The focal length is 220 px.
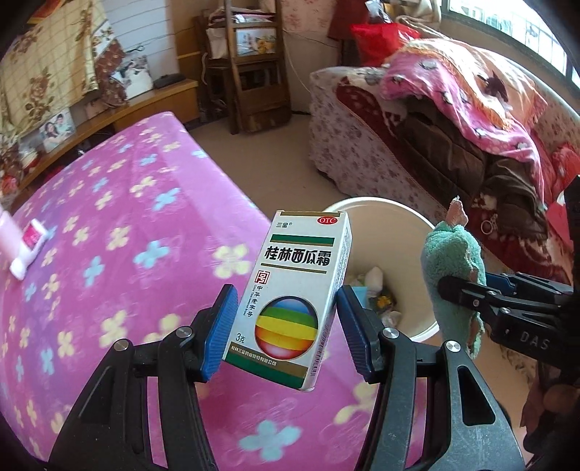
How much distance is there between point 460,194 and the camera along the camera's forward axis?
407 mm

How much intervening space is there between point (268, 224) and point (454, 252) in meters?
0.181

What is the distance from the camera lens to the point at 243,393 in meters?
0.135

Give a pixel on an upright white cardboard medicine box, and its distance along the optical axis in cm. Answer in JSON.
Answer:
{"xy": [297, 290], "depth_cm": 11.2}

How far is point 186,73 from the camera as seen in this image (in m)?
1.126

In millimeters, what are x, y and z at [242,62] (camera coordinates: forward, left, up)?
(965, 254, 988)

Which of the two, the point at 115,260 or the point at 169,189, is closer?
the point at 115,260

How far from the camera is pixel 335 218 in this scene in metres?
0.127

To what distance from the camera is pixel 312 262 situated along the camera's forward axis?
118 mm

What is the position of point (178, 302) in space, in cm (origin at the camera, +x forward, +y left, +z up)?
(18.1, 9.9, -6.0)

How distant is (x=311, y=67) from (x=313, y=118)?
74.1cm

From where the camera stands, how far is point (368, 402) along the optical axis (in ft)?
0.418

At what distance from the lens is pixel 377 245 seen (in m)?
0.455

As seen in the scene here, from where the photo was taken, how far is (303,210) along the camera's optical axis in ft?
2.861

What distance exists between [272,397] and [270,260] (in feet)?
0.346

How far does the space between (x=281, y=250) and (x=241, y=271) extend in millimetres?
88

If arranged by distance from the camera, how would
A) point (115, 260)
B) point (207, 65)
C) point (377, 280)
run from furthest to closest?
point (207, 65) → point (377, 280) → point (115, 260)

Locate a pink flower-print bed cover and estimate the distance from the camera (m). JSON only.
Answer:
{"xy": [109, 232], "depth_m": 0.233}

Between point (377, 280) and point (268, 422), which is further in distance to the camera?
point (377, 280)
